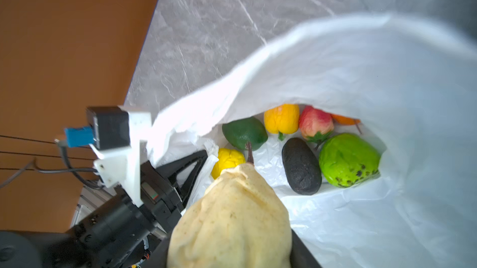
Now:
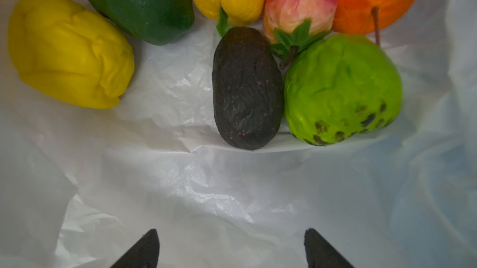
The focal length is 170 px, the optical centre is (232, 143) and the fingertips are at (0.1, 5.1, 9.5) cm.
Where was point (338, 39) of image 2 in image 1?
[335, 140]
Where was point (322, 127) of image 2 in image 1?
[339, 179]
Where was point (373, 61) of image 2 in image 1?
[352, 148]
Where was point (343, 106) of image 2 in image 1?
[343, 170]
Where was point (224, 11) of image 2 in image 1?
[280, 132]
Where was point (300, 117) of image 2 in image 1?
[329, 176]
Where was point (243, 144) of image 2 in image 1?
[305, 193]
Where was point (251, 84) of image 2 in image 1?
[301, 166]
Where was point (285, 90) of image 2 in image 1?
[319, 164]
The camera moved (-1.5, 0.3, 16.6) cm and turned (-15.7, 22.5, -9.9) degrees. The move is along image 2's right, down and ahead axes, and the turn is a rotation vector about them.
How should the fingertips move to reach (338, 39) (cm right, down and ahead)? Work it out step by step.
Match in image 1: (335, 140)
Lens distortion: small
With the camera's turn undone = (335, 140) rotated by (15.7, -22.5, 9.9) degrees = (263, 106)
Disparity in x = 263 - 338 = -75 px
Pixels from centre = 263 - 232 = 31 px
Depth = (focal length * move right - pixels from centre * move ahead) / disparity = (170 * (-1.5) - 31 * 16.6) / (-75) = (-255 - 514.6) / (-75) = -769.6 / (-75) = 10.3 cm
Right of the camera ~ 6.5 cm
Down from the camera ~ -5.9 cm
Offset = (right, down, depth) - fingertips = (6.5, -5.9, 10.3) - (0.1, 5.1, 9.5) = (6.4, -11.0, 0.8) cm
Between the fingers? no
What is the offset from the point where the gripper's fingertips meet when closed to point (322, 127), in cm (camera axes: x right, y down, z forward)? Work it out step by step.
Match in image 1: (339, 179)
Lens distortion: small
With the camera's turn undone = (339, 179) rotated by (15.7, -22.5, 9.9) degrees = (257, 140)
Disparity in x = 257 - 322 = -65 px
Pixels from centre = 257 - 232 = 25 px
Depth = (focal length * move right - pixels from centre * move ahead) / disparity = (170 * (-1.5) - 25 * 16.6) / (-65) = (-255 - 415) / (-65) = -670 / (-65) = 10.3 cm
Right of the camera = (x - centre x) * depth / focal length = (322 - 232) * 10.3 / 170 = 5.5 cm
Down from the camera = (y - centre y) * depth / focal length = (127 - 143) * 10.3 / 170 = -1.0 cm
Offset = (right, down, depth) - fingertips = (5.5, -1.0, 10.3) - (0.1, 5.1, 9.5) = (5.4, -6.1, 0.8) cm
Between the fingers? no
